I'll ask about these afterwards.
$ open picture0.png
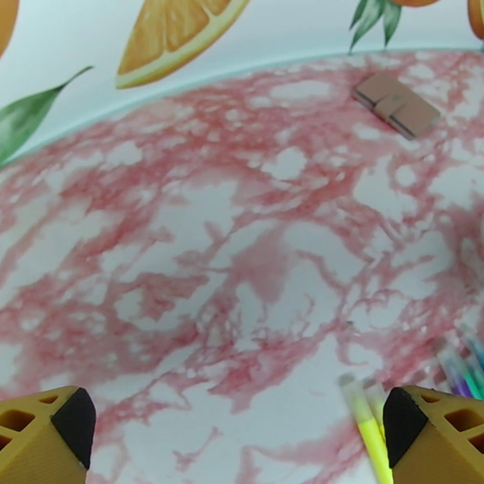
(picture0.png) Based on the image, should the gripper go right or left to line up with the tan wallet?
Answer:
right
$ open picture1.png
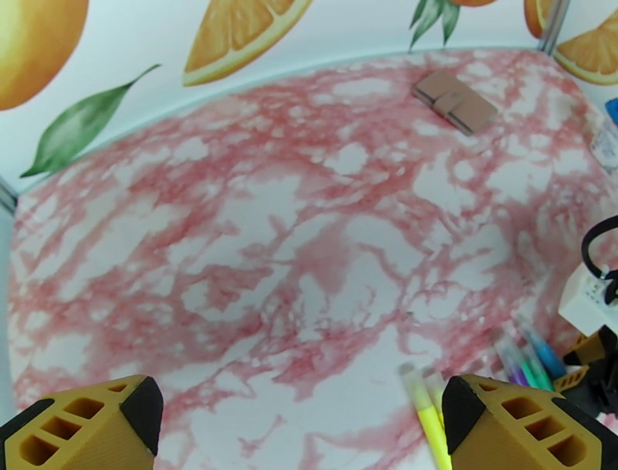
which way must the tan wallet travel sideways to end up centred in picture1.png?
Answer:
left
